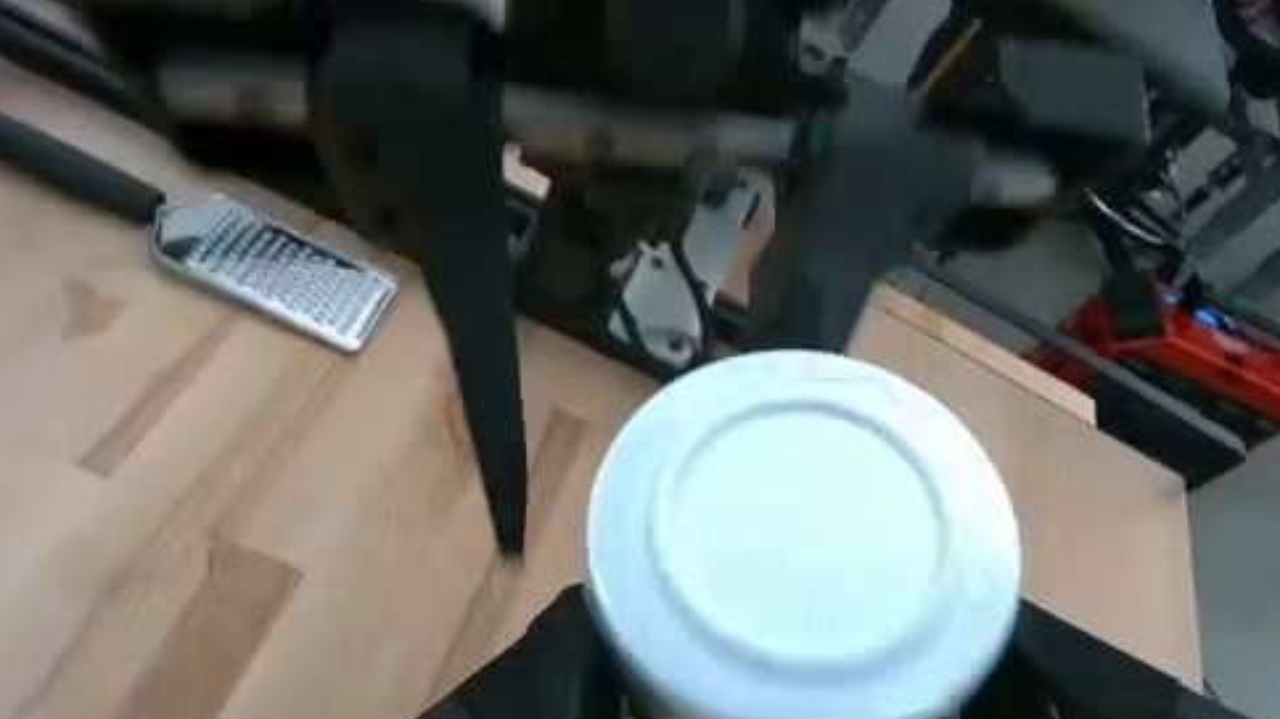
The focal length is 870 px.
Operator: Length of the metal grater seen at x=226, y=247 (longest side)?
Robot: Roughly 120 millimeters.
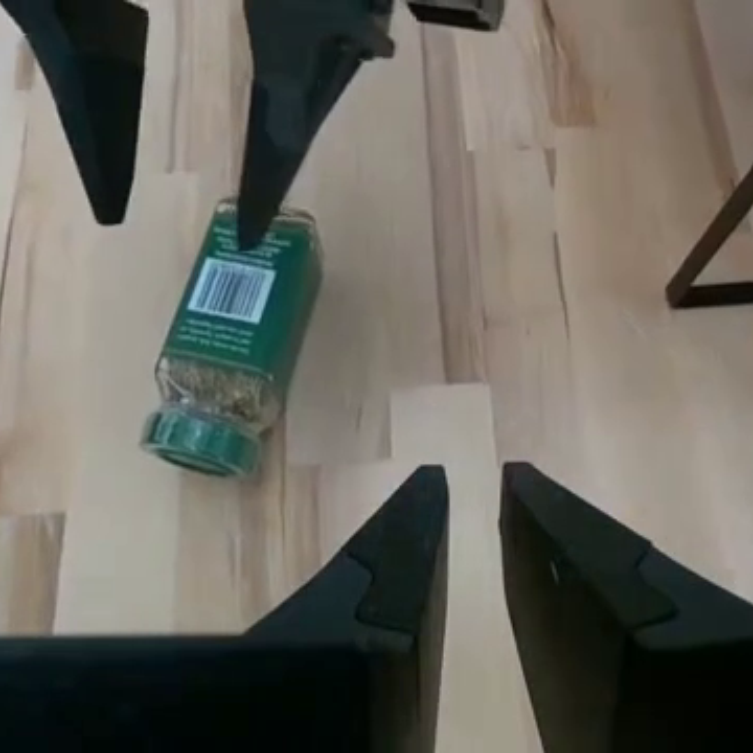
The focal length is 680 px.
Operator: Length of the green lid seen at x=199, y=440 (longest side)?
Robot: Roughly 43 millimeters.
